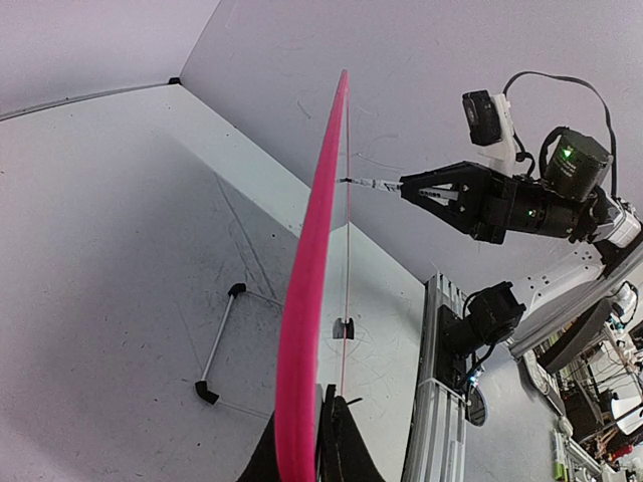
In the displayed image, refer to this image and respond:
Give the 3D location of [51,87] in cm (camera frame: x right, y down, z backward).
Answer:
(-43.0, -24.2, -41.3)

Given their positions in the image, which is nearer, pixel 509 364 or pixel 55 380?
pixel 55 380

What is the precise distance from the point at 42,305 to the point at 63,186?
0.165 meters

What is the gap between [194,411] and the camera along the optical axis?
0.888 feet

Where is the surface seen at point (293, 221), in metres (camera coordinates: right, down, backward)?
(-0.032, -0.022, -0.578)

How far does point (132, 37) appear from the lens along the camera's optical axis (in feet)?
1.628

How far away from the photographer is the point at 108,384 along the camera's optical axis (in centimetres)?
23.7

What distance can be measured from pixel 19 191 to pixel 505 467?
0.821 meters

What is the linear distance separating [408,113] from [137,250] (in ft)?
1.711

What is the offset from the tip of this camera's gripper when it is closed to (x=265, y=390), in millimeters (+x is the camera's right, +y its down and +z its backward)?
(-50, 111, -237)

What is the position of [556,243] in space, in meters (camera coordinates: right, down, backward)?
(0.519, 0.019, -0.604)

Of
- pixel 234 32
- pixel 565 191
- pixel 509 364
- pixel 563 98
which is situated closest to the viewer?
pixel 565 191

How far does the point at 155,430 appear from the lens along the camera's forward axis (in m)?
0.236

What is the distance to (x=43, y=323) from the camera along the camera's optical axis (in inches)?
9.05

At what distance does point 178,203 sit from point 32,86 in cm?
32.5

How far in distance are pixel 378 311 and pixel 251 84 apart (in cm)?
52.3

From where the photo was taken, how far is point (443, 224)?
2.213 feet

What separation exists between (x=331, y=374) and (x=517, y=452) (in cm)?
45.0

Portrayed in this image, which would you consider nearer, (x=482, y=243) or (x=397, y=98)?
(x=397, y=98)

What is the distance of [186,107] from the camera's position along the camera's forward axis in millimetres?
628

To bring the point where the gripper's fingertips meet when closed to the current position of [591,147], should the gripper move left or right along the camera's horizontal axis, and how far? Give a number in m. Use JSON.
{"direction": "right", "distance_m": 0.272}

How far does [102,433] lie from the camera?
20.6 cm

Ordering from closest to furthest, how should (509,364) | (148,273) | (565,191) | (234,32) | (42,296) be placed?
(42,296)
(565,191)
(148,273)
(234,32)
(509,364)

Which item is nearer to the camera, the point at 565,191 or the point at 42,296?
the point at 42,296

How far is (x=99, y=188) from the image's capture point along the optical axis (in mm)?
370

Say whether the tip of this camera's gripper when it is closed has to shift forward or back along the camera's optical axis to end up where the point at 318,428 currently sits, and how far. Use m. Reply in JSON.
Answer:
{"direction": "back", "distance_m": 0.020}

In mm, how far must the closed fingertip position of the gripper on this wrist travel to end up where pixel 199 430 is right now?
231
